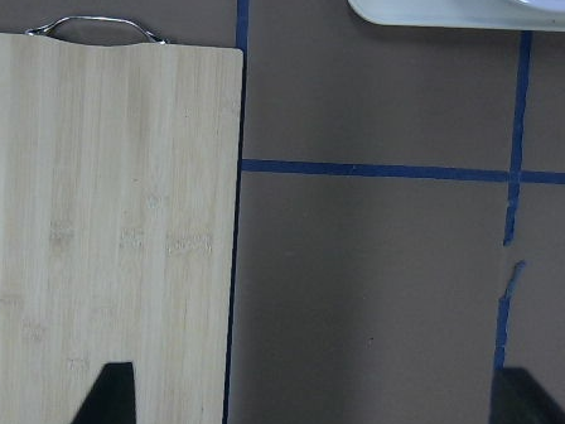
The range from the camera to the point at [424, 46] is 496 mm.
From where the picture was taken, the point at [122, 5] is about 469 mm away.
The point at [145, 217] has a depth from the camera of 475 mm.
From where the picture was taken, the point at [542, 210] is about 517 mm away.
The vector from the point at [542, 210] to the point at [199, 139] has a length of 299 mm.
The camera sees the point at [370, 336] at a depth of 516 mm.
